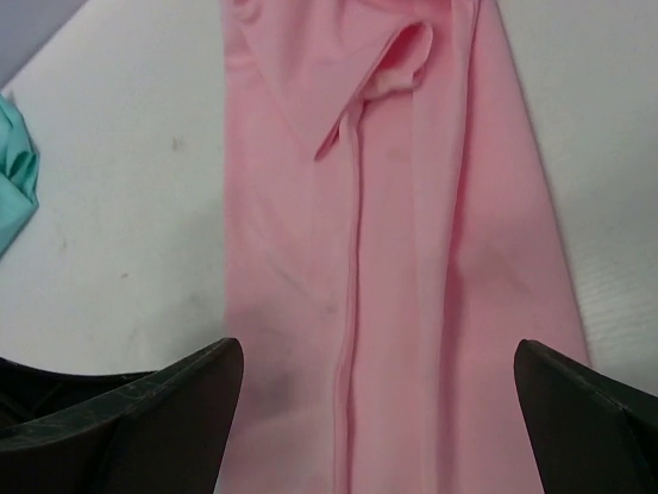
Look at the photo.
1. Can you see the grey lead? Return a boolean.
False
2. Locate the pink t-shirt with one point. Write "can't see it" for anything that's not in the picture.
(393, 238)
